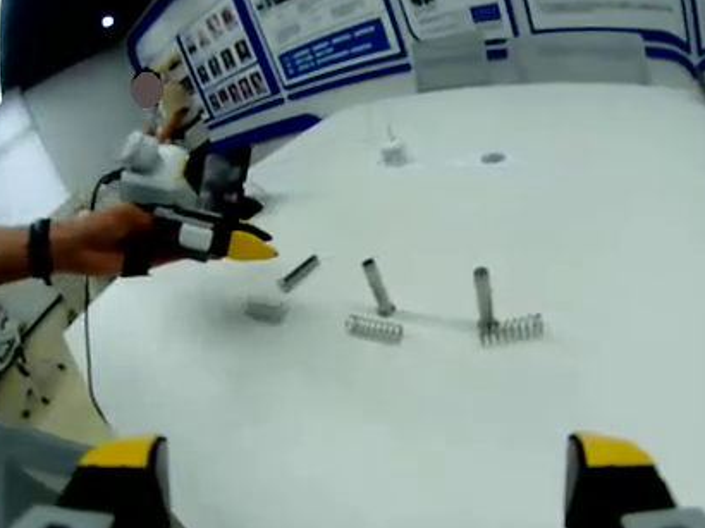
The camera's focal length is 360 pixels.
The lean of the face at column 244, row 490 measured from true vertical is 90°.
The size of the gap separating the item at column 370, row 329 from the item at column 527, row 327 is 3 inches.
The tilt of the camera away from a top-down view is 57°.
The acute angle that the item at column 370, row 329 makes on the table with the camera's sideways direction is 32°.
